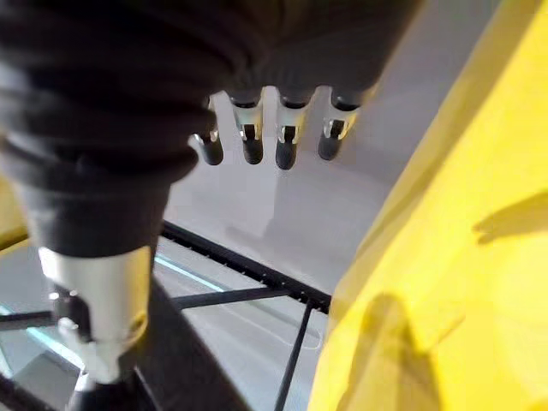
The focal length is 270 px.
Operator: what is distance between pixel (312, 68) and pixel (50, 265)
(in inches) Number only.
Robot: 4.3
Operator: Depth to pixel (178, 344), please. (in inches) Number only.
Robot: 5.7
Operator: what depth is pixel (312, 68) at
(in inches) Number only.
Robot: 4.2
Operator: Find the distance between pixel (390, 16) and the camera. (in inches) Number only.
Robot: 3.4
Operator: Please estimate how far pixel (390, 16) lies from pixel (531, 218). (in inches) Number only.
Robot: 6.6
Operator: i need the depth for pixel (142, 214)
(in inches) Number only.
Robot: 2.6
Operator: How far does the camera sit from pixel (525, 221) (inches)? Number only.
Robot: 6.8
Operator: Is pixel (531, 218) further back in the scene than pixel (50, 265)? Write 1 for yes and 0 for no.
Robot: 1
